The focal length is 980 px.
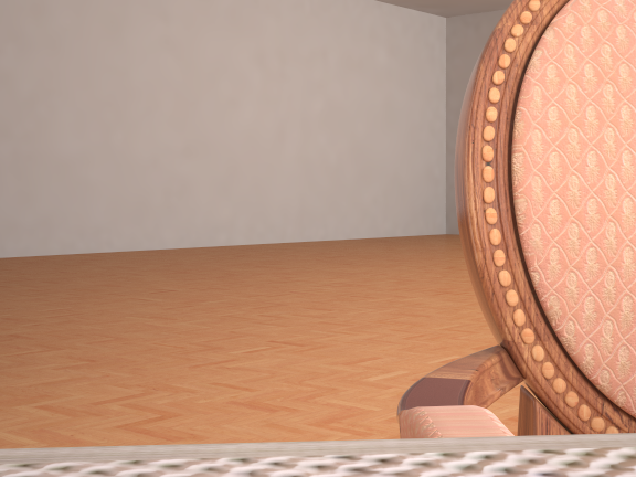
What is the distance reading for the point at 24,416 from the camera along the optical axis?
10.8ft

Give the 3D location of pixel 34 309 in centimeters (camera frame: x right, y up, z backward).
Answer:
(-178, -45, -632)

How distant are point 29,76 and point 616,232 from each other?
38.4 ft

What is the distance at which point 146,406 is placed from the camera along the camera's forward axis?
11.2ft

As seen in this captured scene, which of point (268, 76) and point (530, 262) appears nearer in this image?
point (530, 262)

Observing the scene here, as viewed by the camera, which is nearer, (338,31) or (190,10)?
(190,10)

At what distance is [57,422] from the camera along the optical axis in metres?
3.20

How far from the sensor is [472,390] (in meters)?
0.63

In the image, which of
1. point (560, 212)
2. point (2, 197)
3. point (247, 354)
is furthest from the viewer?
point (2, 197)

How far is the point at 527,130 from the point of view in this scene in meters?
0.66

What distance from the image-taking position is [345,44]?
51.7 ft

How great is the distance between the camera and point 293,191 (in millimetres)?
14978

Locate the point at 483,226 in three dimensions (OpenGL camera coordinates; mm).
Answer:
(112, 8, -658)

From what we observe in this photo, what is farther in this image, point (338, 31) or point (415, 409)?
point (338, 31)

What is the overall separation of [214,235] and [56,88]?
311 cm

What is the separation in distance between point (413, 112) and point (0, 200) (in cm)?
801

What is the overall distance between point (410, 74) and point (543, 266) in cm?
1674

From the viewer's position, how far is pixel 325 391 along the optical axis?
3645 millimetres

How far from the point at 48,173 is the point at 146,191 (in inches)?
57.4

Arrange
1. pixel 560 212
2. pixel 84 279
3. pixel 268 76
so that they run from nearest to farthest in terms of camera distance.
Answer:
pixel 560 212, pixel 84 279, pixel 268 76

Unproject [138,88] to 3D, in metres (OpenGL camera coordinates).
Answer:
(-2.32, 1.94, -12.79)

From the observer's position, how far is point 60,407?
3416 mm

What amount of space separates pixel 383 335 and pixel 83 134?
26.3 feet
